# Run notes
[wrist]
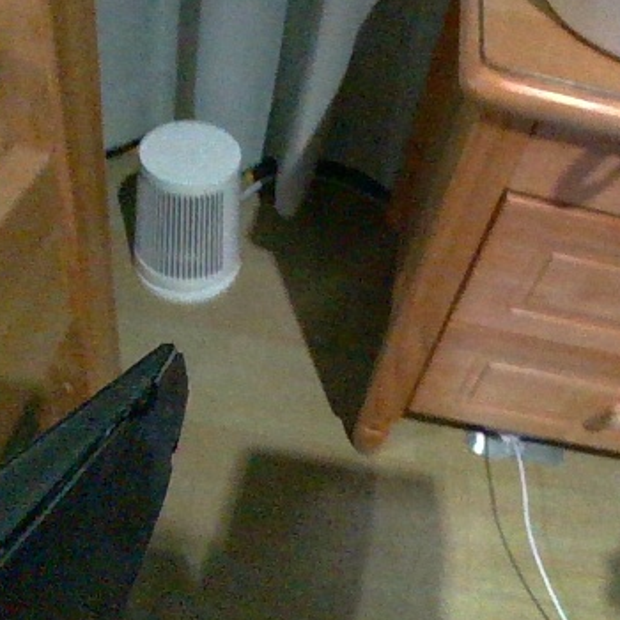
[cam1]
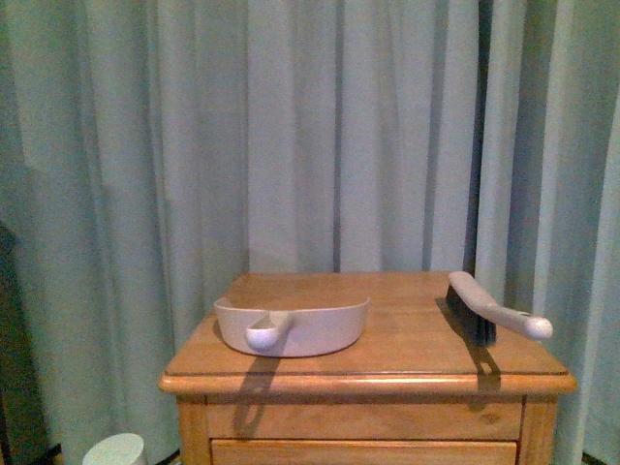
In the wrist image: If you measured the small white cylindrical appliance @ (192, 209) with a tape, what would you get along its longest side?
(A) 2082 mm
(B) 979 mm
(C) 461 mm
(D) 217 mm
D

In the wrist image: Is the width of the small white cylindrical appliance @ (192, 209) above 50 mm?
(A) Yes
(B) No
A

